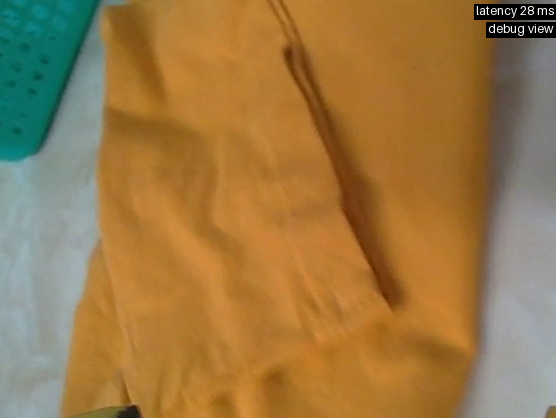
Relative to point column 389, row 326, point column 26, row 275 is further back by 15.5 cm.
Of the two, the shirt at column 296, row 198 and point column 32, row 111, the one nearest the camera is the shirt at column 296, row 198.
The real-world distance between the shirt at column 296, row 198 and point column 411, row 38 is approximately 6.6 cm.
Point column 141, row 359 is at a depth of 22.5 cm.
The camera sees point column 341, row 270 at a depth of 18.5 cm.
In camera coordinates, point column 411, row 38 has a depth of 18.5 cm.
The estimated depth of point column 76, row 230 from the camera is 31.2 cm.
